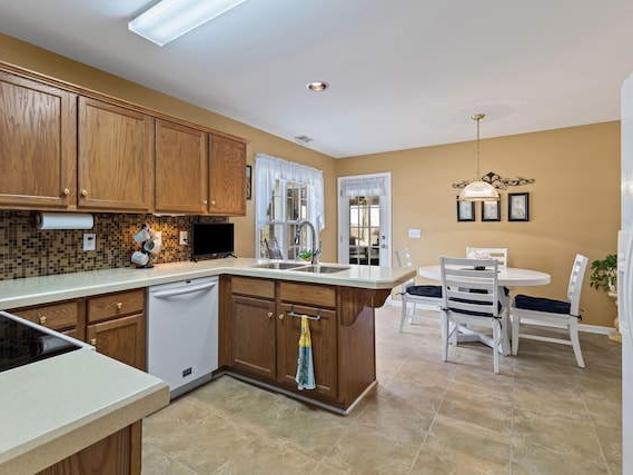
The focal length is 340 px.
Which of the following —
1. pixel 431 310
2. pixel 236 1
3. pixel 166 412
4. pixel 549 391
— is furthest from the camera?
pixel 431 310

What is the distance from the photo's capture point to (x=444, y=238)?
4870 mm

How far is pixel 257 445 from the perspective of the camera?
72.5 inches

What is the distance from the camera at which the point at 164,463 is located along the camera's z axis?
1.69m

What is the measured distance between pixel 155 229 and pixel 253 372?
4.72ft

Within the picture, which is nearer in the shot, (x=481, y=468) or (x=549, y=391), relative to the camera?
(x=481, y=468)

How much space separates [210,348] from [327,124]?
2.70m

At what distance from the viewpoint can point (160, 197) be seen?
2.52 meters

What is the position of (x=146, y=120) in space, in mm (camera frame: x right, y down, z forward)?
(-1250, -856, 2417)

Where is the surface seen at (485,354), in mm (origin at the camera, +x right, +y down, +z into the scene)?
(1602, 1110, 3254)

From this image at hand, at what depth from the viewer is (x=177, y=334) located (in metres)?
2.26

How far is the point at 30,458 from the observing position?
1.62 feet

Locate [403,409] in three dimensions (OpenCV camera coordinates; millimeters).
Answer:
(567, 1135, 2233)

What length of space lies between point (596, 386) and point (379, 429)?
71.3 inches

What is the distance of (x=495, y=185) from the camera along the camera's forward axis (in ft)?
14.9

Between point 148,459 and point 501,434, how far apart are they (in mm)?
1954

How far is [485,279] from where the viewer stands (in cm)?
286

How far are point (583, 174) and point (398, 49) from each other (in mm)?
3162

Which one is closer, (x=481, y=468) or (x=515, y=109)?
(x=481, y=468)

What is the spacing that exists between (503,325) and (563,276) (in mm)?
1541

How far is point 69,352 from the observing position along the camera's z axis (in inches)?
34.0

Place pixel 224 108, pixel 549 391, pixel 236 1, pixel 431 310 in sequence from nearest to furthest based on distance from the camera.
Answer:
1. pixel 236 1
2. pixel 549 391
3. pixel 224 108
4. pixel 431 310

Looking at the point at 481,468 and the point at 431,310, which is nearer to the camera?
the point at 481,468
